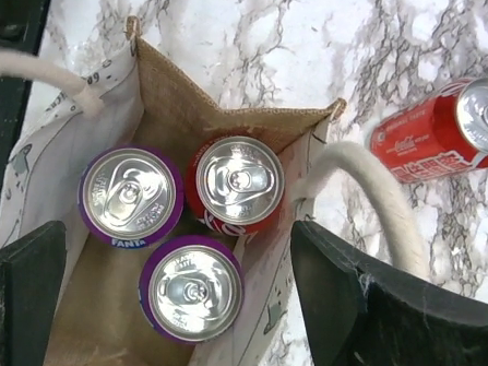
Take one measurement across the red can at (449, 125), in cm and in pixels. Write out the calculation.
True span ≈ 5.7 cm
Opposite edges: (433, 95), (473, 169)
Span in the image = √((473 − 433)² + (169 − 95)²) = 84 px
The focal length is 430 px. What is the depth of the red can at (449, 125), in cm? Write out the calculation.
Depth = focal length × true span / span in the image = 430 × 5.7 / 84 = 29.2 cm
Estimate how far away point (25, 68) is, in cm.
18.4
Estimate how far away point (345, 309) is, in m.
0.098
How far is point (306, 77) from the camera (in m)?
0.397
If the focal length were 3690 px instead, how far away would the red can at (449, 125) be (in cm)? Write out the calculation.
Depth = focal length × true span / span in the image = 3690 × 5.7 / 84 = 250.4 cm
